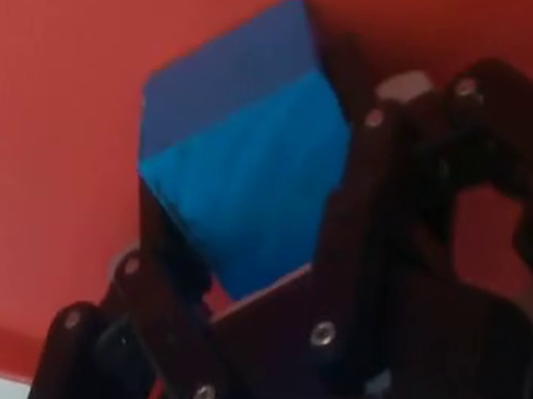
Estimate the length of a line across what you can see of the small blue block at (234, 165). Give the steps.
True span ~ 4.6 cm
Edges: (164, 205), (338, 108)
Span in pixels = sqrt((338 - 164)**2 + (205 - 108)**2) = 199 px
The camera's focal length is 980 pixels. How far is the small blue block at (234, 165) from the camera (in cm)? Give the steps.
Distance = focal length * true span / span in pixels = 980 * 4.6 / 199 = 22.7 cm
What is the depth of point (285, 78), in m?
0.217
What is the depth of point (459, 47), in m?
0.260
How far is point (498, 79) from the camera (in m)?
0.200
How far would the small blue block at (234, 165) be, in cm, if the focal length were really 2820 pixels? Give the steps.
Distance = focal length * true span / span in pixels = 2820 * 4.6 / 199 = 65.2 cm
